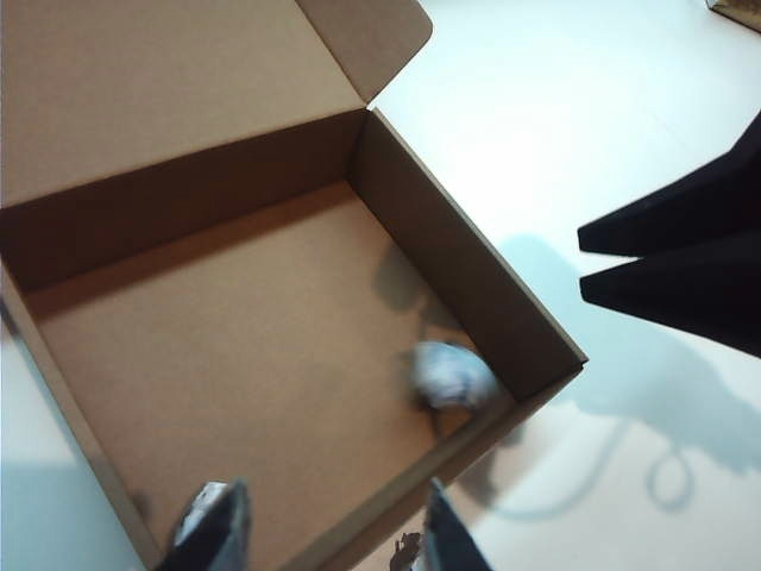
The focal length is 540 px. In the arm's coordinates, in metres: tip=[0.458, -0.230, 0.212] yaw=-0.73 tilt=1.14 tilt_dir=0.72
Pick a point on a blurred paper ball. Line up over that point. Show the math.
Blurred paper ball: pixel (450, 378)
Where the gripper would land: below the image
Error right in the image ≈ 0.075 m
Error up in the image ≈ 0.096 m
Image right, in the arm's axes = (cos(yaw), sin(yaw)) = (cos(-0.73), sin(-0.73)) = (0.745, -0.667)
Image up, in the arm's axes = (-sin(yaw), cos(yaw)) = (0.667, 0.745)
Move = error right × image right + error up × image up = 0.075 × (0.745, -0.667) + 0.096 × (0.667, 0.745) = (0.120, 0.021) m
New position = tip + move = (0.458, -0.230) + (0.120, 0.021) = (0.578, -0.209) m
Distance to move = √(0.120² + 0.021²) = 0.122 m
Lined up already (within 0.02 m)? 0.122 ≥ 0.02, so no
